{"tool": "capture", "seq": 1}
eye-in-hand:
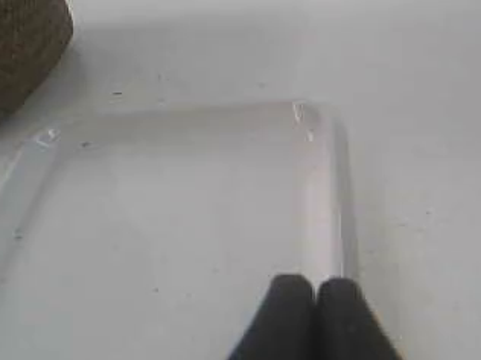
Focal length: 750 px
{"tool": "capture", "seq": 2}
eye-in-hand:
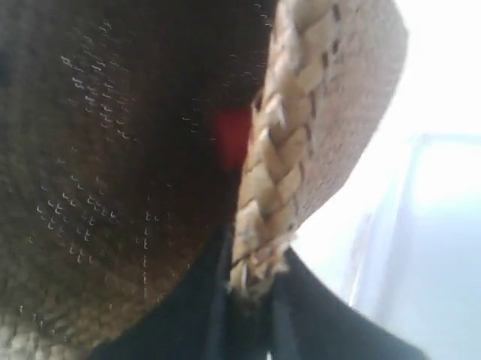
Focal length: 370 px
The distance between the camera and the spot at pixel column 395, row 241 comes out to fourteen inches.
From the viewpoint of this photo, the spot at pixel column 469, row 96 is nineteen inches away.
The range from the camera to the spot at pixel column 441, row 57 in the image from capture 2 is twenty-one inches.
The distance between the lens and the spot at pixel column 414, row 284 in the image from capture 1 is fourteen inches.
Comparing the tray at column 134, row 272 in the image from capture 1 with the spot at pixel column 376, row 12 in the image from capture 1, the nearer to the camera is the tray at column 134, row 272 in the image from capture 1.
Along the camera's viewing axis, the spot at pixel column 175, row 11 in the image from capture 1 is twenty-six inches out.
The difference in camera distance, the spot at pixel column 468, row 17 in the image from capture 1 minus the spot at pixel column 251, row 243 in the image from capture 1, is seven inches.
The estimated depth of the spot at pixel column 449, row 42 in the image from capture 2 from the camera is twenty-two inches.
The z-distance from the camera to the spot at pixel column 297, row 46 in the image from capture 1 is twenty-three inches.
